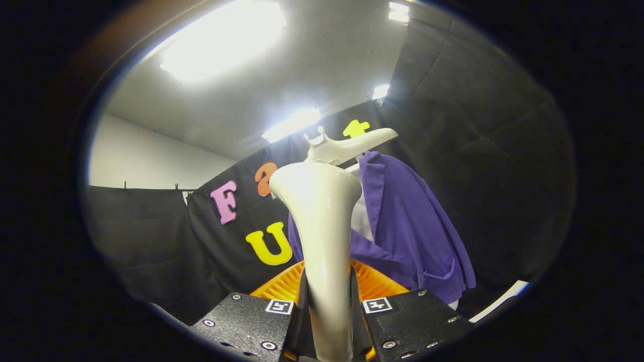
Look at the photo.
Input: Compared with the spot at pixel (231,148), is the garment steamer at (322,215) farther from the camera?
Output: No
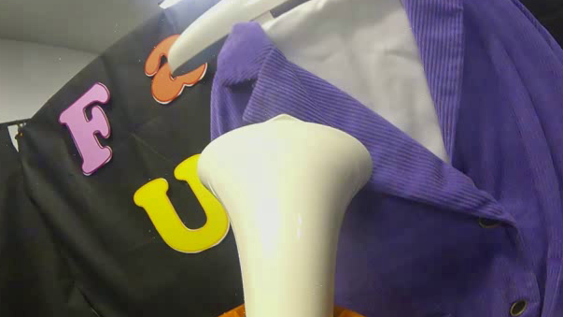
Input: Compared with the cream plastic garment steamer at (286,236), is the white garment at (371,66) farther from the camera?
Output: Yes
